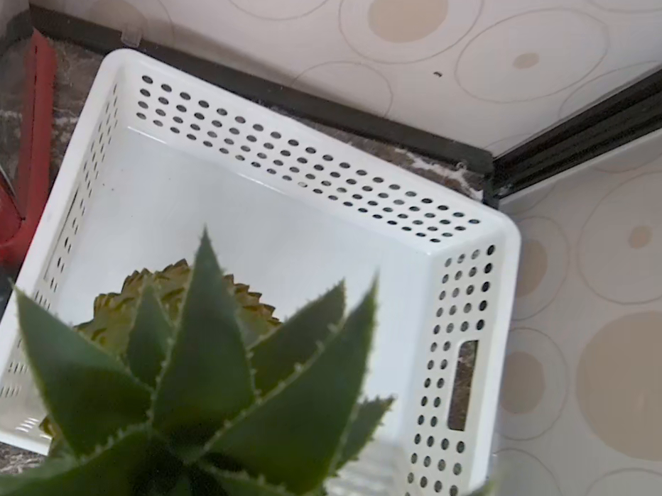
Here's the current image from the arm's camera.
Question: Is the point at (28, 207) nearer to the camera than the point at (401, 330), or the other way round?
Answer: The point at (28, 207).

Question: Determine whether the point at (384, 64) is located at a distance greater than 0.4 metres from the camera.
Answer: Yep.

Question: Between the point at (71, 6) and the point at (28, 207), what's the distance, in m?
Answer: 0.207 metres.

